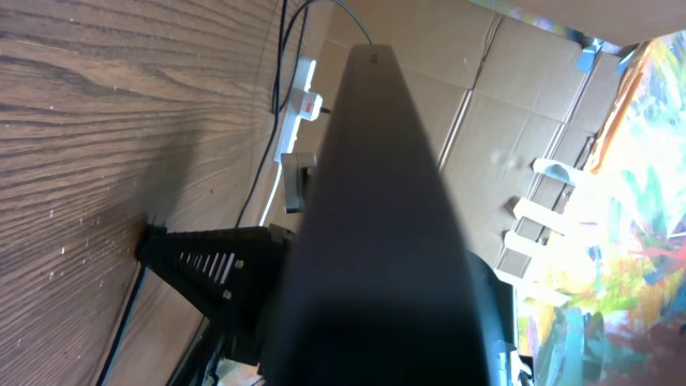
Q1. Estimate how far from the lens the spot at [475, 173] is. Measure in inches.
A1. Its depth is about 42.3 in.

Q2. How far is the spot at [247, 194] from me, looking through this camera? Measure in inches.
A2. 20.9 in or so.

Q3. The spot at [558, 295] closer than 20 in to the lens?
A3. no

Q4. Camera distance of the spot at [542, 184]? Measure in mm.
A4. Around 1085 mm.

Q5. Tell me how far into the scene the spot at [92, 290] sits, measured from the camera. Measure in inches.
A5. Roughly 7.3 in from the viewpoint.

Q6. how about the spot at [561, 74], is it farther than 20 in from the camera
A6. yes

